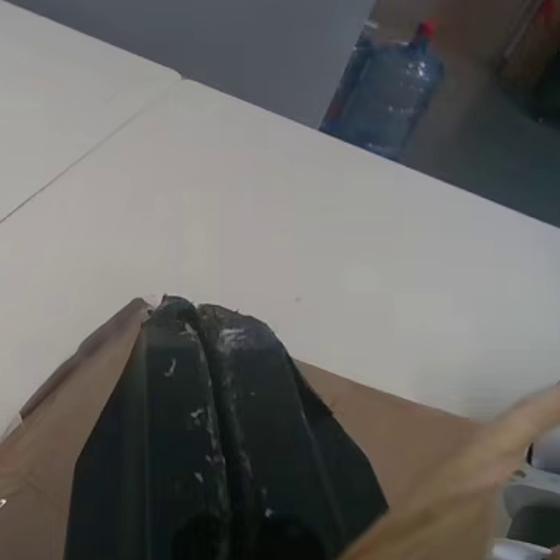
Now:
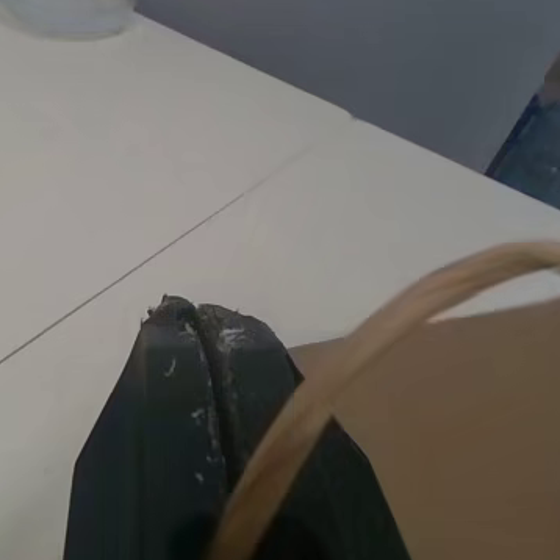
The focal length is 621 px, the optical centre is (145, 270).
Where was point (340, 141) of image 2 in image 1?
[169, 102]
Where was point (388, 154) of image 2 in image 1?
[216, 110]
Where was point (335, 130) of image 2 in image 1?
[164, 91]
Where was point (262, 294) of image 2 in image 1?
[89, 266]
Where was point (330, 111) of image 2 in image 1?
[160, 72]
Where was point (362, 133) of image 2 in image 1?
[190, 92]
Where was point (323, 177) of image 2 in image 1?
[151, 140]
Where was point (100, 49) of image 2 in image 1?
out of view
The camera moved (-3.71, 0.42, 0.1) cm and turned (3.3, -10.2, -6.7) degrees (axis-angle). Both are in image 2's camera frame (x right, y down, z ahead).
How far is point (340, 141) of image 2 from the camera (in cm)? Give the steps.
In image 1: (169, 102)
Lens distortion: small
Corrected for the turn = (169, 102) rotated by (-3.3, 10.2, 6.7) degrees = (298, 147)
Shift in x = 298 - 340 = -42 px
Pixels from centre = 298 - 145 = 153 px
Depth = (focal length · move right - pixels from centre · move ahead) / shift = (621 · (-3.71) - 153 · 0.1) / (-42) = (-2303.91 - 15.3) / (-42) = -2319.21 / (-42) = 55.2 cm
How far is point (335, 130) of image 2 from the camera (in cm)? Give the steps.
In image 1: (164, 91)
Lens distortion: small
Corrected for the turn = (164, 91) rotated by (-3.3, 10.2, 6.7) degrees = (294, 135)
Shift in x = 294 - 335 = -41 px
Pixels from centre = 294 - 145 = 149 px
Depth = (focal length · move right - pixels from centre · move ahead) / shift = (621 · (-3.71) - 149 · 0.1) / (-41) = (-2303.91 - 14.9) / (-41) = -2318.81 / (-41) = 56.6 cm
